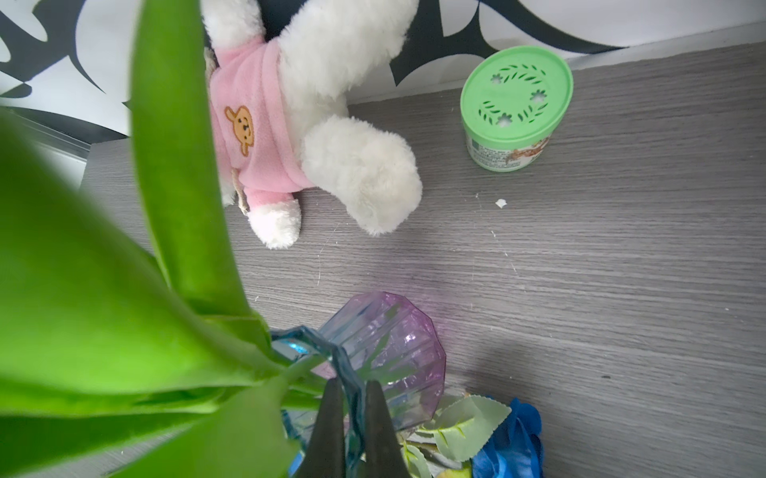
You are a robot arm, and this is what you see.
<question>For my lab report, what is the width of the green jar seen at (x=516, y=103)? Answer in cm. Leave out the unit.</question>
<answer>6.9</answer>
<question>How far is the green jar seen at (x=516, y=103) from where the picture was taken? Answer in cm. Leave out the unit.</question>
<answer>18.0</answer>
